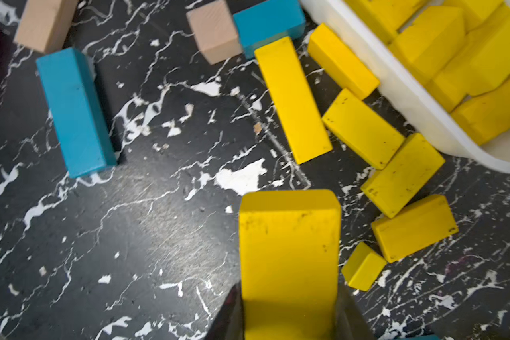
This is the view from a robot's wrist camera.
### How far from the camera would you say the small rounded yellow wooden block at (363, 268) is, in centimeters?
about 20.0 centimeters

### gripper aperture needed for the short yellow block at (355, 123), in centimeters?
about 3.3 centimeters

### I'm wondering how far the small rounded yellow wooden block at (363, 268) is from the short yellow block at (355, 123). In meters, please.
about 0.101 meters

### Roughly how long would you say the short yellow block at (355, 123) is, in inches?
about 2.4 inches

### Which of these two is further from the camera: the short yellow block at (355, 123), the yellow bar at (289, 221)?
the short yellow block

